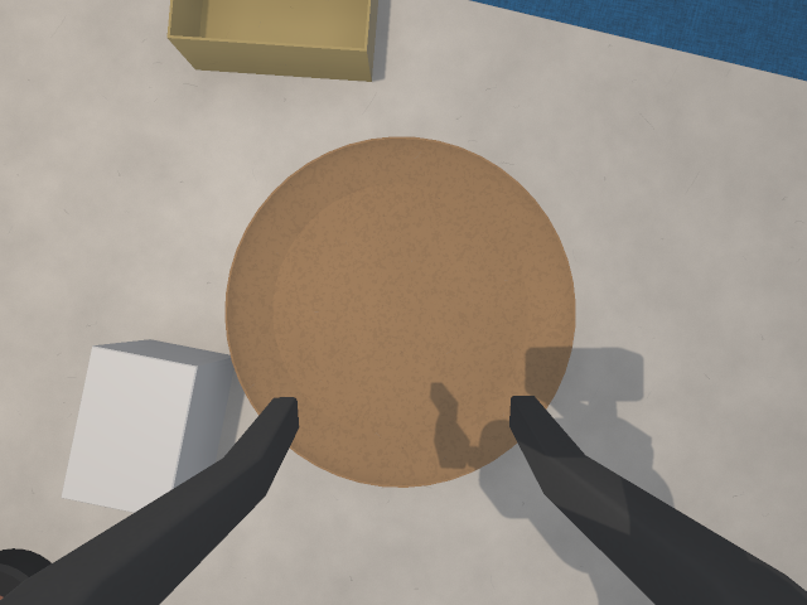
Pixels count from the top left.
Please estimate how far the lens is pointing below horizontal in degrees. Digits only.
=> 88
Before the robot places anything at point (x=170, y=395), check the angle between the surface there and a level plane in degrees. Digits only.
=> 0
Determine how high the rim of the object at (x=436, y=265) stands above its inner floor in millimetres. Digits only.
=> 19
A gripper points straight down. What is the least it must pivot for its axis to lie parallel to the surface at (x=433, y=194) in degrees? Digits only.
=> 89
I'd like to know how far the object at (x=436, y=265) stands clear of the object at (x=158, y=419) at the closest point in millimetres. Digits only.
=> 7
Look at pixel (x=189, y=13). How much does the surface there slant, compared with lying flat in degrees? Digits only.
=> 90
